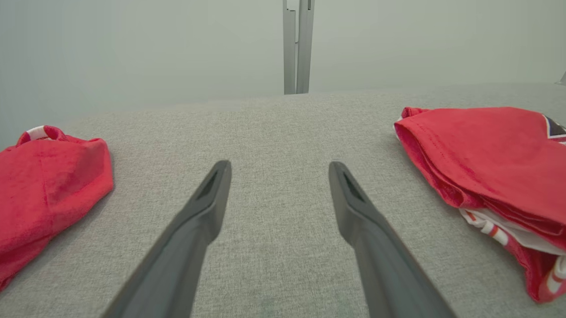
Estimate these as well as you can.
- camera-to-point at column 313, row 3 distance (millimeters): 616
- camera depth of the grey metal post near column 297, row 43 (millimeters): 670
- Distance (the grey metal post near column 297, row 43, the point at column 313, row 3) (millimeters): 103
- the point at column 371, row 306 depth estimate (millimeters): 70
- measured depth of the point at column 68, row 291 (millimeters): 160
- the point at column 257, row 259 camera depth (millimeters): 180
